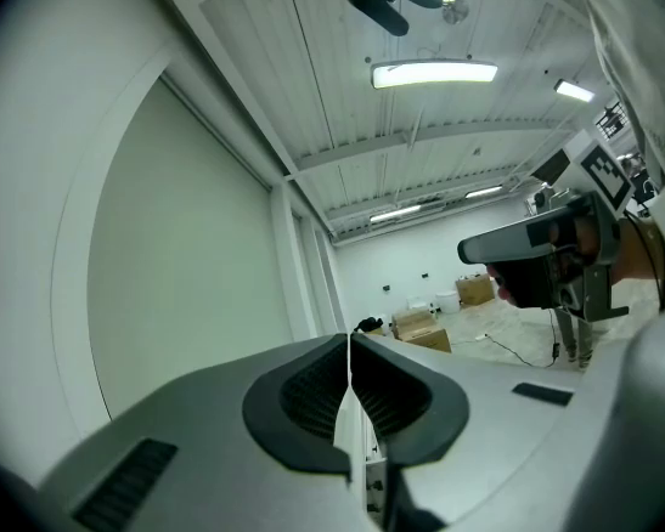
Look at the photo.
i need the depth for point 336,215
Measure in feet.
12.0 ft
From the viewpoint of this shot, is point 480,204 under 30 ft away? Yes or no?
Yes
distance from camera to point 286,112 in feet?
4.5 ft
